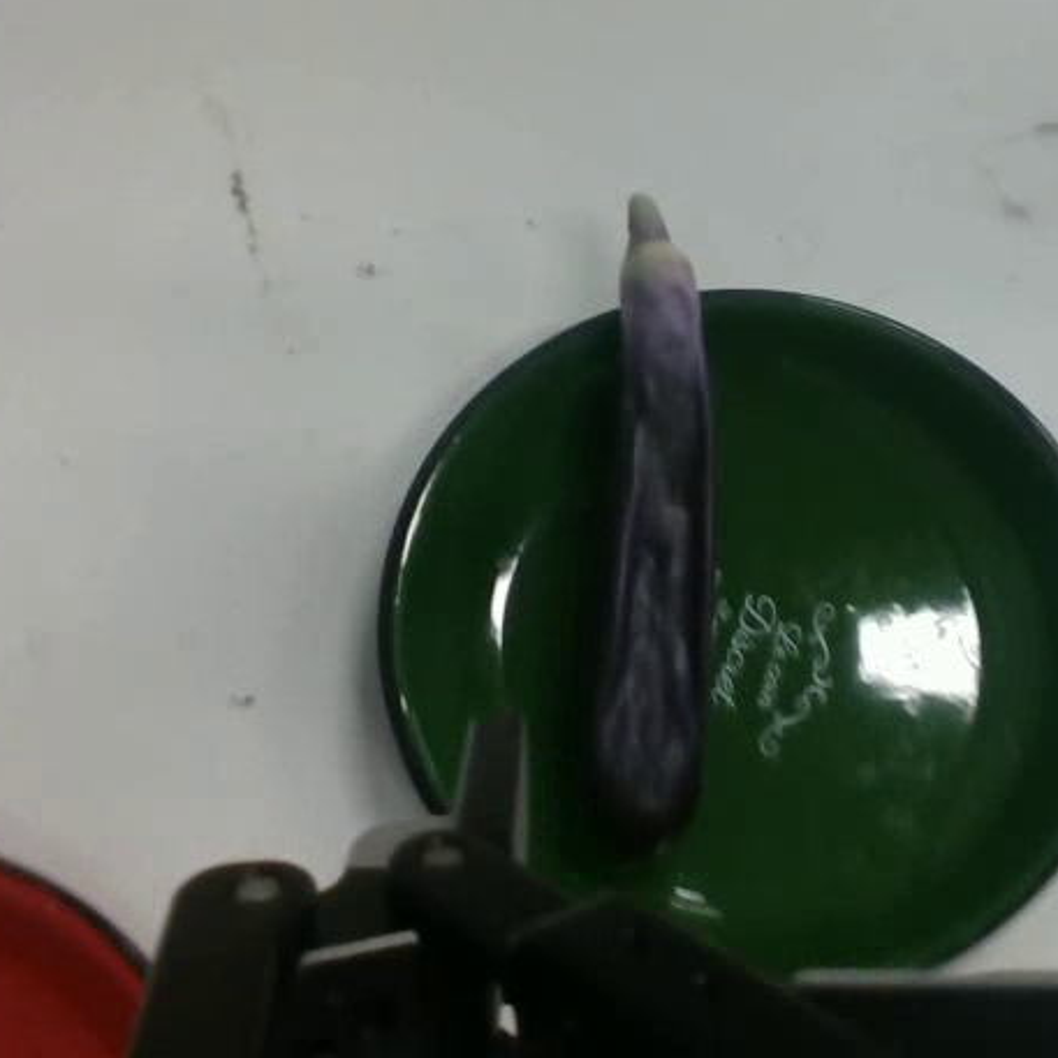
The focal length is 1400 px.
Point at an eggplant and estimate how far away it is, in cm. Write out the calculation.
Pixel: (658, 549)
Endpoints: (641, 833), (679, 251)
Size in pixels = √((679 - 641)² + (833 - 251)²) = 583 px
Physical size ≈ 17.8 cm
Depth = focal length × physical size / size in pixels = 1400 × 17.8 / 583 = 42.7 cm
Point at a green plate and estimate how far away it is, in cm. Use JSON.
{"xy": [971, 480], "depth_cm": 45.4}
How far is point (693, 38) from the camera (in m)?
0.54
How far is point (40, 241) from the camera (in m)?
0.51
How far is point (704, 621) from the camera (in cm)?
40.8
